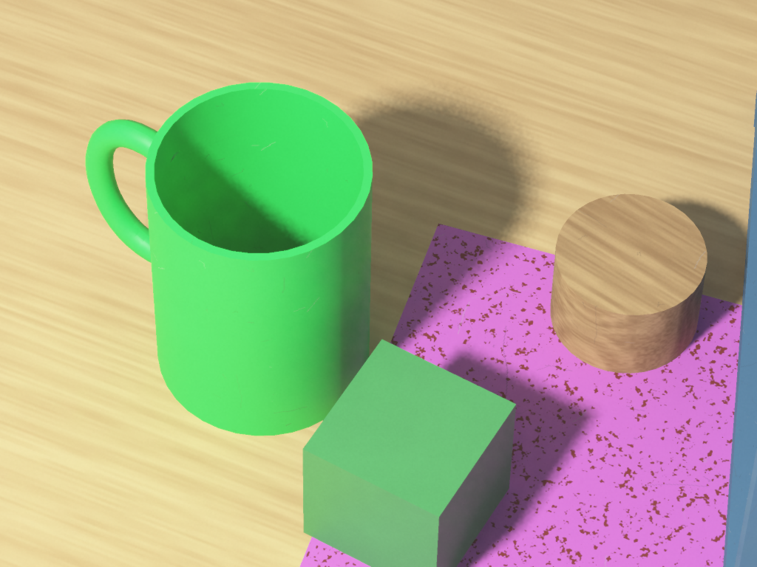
- How far from the camera would you say the block at <406, 464> is in centimeters?
- Approximately 113.5 cm
- From the camera, how far is pixel <312, 94> in centimeters?
- Approximately 116.3 cm
- Let me check the distance from the block at <406, 464> to the mug at <250, 198>. Use centimeters.
- Approximately 13.4 cm
- Range to the cylinder at <627, 283> in centimeters?
- Approximately 120.3 cm
